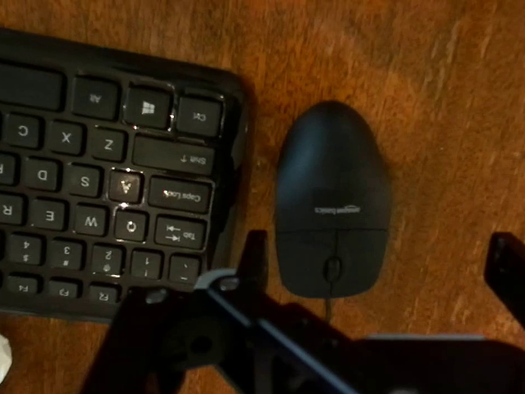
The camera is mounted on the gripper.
The mouse is roughly 59 millimetres across.
The depth at the mouse is 196 millimetres.
The longest visible dimension of the mouse is 103 millimetres.
